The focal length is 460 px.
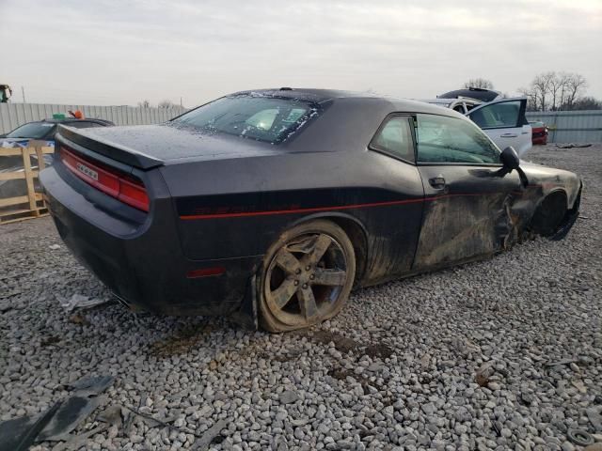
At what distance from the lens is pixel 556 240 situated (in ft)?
17.0

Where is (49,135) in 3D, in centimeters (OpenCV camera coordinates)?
(-424, -151, 777)

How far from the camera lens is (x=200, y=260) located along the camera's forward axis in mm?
2326

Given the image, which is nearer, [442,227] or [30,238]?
[442,227]

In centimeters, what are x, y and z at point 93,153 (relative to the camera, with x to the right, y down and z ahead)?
(-116, -40, 257)

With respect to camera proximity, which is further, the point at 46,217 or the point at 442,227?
the point at 46,217

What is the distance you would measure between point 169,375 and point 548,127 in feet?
94.2

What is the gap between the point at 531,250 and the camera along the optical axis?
479 cm

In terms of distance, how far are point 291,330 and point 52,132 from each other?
6.87 metres

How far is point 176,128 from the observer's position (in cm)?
323

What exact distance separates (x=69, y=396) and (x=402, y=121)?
2656 mm

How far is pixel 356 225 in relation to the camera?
115 inches

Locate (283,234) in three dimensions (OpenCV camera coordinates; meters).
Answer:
(-0.10, 0.05, 2.59)

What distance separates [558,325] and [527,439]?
1355 mm

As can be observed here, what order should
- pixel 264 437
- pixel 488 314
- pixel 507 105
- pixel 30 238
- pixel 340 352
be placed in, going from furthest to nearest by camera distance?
pixel 507 105 > pixel 30 238 > pixel 488 314 > pixel 340 352 > pixel 264 437

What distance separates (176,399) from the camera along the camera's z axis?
7.37ft

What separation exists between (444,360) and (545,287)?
67.1 inches

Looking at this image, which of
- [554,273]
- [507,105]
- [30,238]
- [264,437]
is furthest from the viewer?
[507,105]

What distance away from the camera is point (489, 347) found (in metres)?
2.84

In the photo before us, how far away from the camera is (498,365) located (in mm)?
2617

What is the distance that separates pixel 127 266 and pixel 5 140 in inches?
276

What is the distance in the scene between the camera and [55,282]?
357cm
